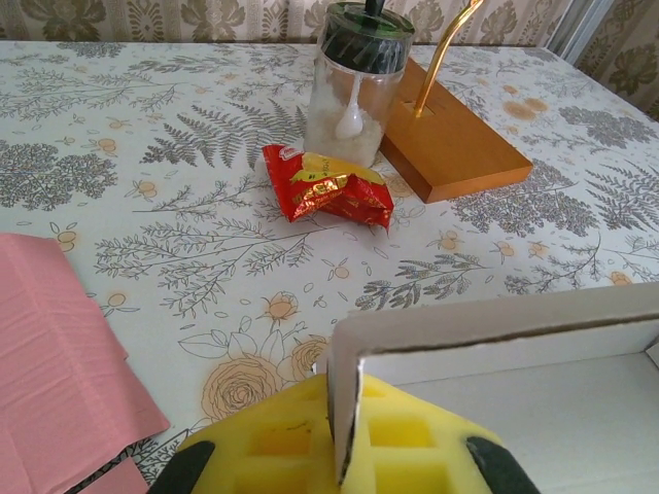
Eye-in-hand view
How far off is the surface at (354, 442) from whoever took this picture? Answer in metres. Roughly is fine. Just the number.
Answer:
0.06
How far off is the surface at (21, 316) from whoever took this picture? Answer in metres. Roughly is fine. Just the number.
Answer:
0.18
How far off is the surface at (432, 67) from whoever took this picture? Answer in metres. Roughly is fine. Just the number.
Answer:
0.36
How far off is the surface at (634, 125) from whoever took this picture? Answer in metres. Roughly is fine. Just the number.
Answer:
0.51
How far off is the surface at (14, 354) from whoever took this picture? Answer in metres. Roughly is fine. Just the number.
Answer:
0.17
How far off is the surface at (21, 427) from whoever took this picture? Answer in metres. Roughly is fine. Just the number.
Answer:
0.16
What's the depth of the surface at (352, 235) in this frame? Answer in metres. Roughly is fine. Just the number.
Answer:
0.29
